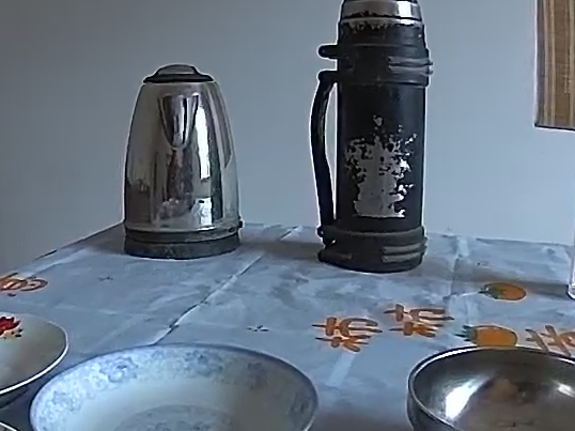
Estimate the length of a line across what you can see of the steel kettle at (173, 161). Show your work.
Physical size ≈ 14.6 cm
Edge pixels: (126, 161), (235, 161)
Size in pixels = 235 - 126 = 109 px
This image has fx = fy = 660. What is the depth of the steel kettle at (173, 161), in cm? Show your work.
Distance from the camera = focal length · physical size / size in pixels = 660 · 14.6 / 109 = 88.4 cm
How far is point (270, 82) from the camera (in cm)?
207.7
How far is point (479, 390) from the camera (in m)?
0.382
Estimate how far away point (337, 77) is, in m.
0.747
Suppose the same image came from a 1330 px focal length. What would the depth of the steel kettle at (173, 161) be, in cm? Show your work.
Distance from the camera = focal length · physical size / size in pixels = 1330 · 14.6 / 109 = 178.1 cm
